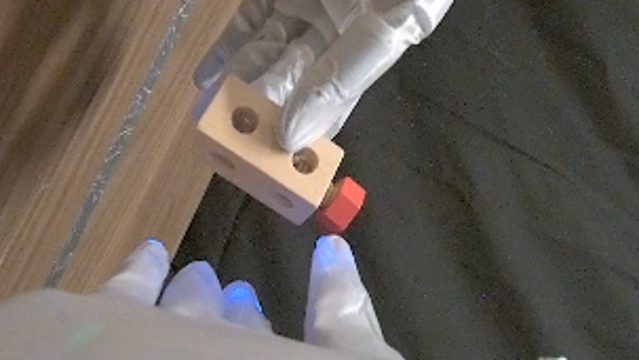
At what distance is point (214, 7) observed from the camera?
0.462 m

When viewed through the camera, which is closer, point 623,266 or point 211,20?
point 211,20

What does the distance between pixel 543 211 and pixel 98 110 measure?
58.4 cm

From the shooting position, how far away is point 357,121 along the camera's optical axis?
2.270ft

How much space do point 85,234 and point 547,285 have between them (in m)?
0.581

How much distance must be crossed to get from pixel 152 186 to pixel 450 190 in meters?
0.406

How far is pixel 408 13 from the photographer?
0.212m

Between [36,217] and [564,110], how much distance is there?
685mm

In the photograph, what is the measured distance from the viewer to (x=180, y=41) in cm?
42.2

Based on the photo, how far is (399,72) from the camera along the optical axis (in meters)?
0.713

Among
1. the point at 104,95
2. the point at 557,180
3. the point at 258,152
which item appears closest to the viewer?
the point at 258,152

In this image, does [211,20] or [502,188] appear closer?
[211,20]

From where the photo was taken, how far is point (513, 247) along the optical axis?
0.655 meters

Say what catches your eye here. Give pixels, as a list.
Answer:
- red screw [344,205]

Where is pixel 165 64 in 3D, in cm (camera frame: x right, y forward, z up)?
(-13.1, 41.1, 8.8)

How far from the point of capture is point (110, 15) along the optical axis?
32.1 cm

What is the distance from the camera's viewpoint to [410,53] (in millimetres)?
721

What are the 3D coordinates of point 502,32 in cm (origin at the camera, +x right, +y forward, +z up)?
(27.2, 73.5, 19.7)
